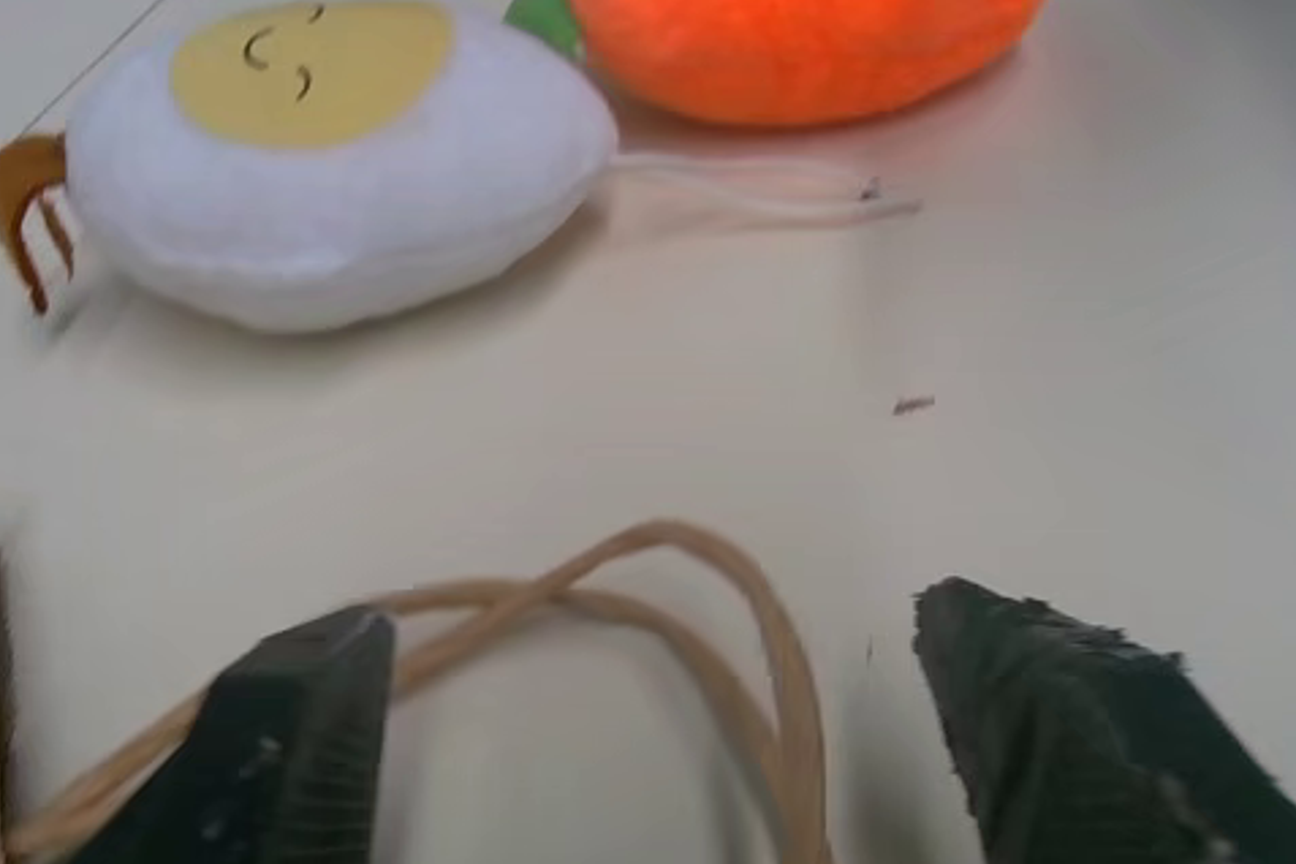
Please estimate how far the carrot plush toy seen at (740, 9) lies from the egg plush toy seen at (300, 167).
Approximately 0.086m

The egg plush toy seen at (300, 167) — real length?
Approximately 0.111m

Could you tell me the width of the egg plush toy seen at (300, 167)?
Approximately 0.057m

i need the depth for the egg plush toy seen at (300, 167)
Approximately 0.163m

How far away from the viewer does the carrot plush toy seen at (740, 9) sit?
Approximately 0.191m

